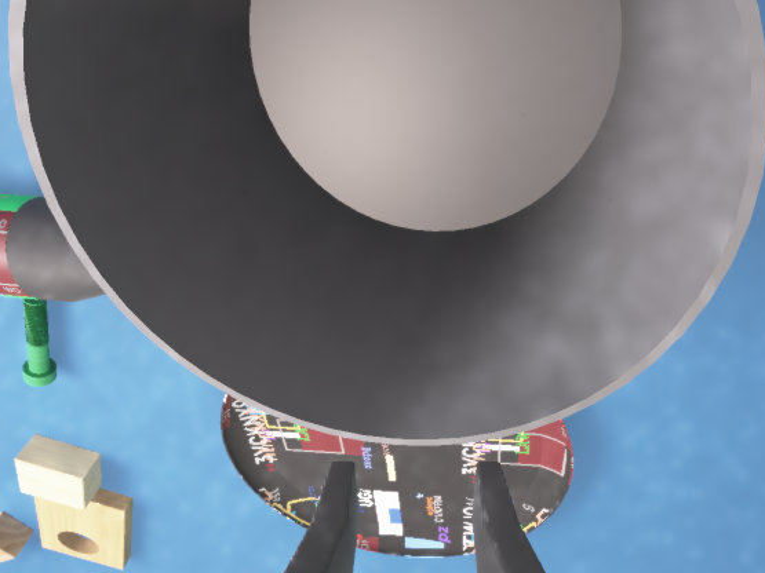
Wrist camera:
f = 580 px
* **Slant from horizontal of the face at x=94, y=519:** 0°
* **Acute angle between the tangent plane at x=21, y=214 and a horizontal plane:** 72°
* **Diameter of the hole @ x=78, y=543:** 3.1 cm
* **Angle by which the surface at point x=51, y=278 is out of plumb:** 73°
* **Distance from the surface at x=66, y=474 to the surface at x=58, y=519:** 8.3 cm
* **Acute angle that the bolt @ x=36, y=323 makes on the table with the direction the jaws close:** 69°
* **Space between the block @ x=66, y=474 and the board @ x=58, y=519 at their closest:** 0.6 cm
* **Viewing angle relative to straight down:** 36°
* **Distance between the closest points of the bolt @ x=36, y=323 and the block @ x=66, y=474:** 6.9 cm
